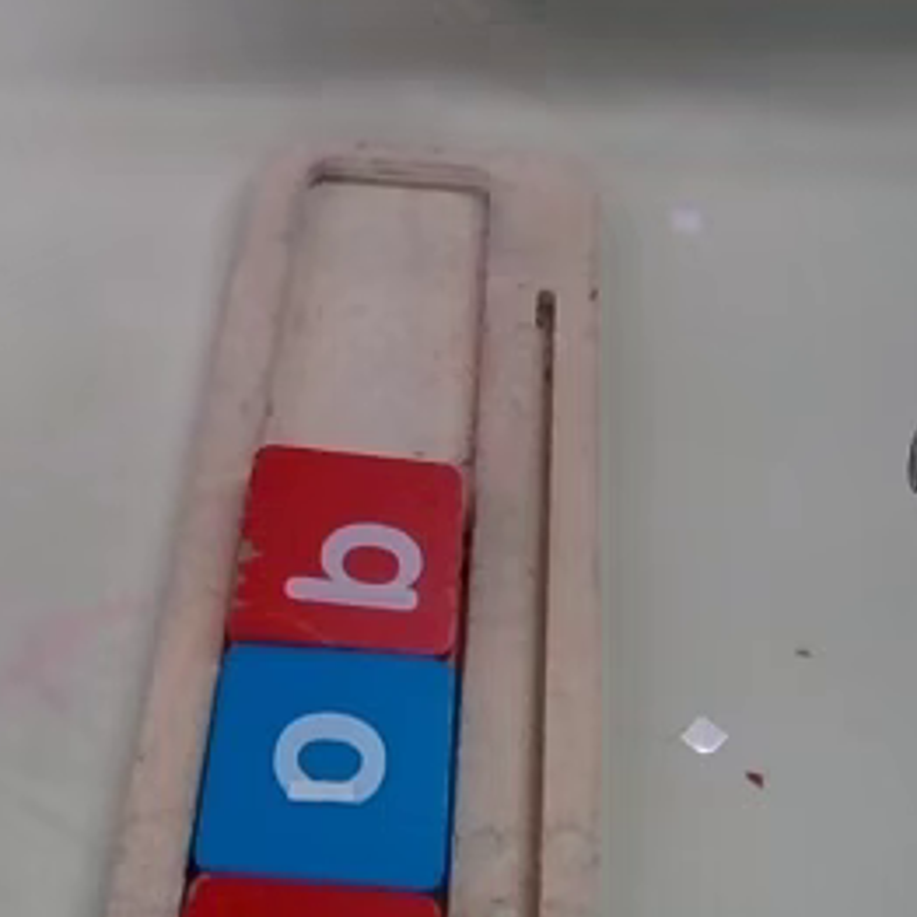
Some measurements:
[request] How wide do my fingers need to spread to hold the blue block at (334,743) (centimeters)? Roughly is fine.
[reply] 3 cm
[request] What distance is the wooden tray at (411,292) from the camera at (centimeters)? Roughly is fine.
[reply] 22 cm
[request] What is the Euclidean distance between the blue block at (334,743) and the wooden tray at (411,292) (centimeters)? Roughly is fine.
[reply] 8 cm
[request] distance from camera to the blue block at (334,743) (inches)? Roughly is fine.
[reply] 7 in
